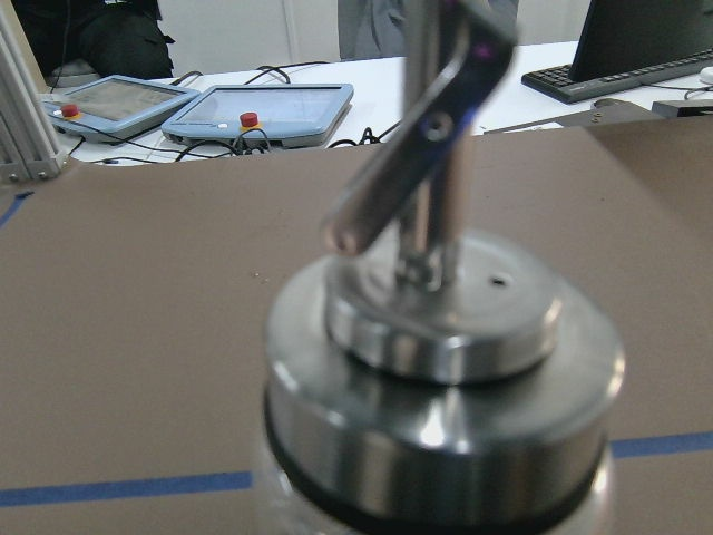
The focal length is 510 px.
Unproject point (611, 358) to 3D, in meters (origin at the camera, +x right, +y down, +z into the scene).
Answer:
(0.066, 0.024, 0.134)

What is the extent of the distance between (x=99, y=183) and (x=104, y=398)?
319 mm

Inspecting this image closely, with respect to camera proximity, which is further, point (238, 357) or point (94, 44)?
point (94, 44)

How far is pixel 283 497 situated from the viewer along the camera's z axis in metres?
0.132

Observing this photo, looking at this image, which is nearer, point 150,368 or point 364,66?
point 150,368

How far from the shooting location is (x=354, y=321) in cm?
12.0

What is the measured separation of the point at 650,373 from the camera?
0.306 m

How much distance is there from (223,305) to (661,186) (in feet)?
1.317

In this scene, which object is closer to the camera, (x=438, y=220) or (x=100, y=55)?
(x=438, y=220)

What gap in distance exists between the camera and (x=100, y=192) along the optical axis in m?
0.545

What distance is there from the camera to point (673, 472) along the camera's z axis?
257 millimetres

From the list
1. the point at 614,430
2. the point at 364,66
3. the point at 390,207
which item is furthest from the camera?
the point at 364,66

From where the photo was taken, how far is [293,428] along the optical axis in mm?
121

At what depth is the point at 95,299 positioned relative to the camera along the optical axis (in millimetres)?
401

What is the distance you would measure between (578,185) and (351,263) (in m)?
0.412

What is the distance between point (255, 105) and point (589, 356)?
2.936ft

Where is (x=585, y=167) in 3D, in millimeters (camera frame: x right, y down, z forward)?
(226, -97, 511)

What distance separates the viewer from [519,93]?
95.8cm

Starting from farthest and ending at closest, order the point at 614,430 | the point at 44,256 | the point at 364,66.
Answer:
the point at 364,66 > the point at 44,256 > the point at 614,430

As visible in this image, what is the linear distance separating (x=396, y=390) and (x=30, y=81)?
57.3 cm

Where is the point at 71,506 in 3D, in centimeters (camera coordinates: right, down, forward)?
(-14.8, 12.5, 26.6)

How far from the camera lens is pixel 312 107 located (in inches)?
35.52

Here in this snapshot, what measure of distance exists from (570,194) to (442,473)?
0.419 metres
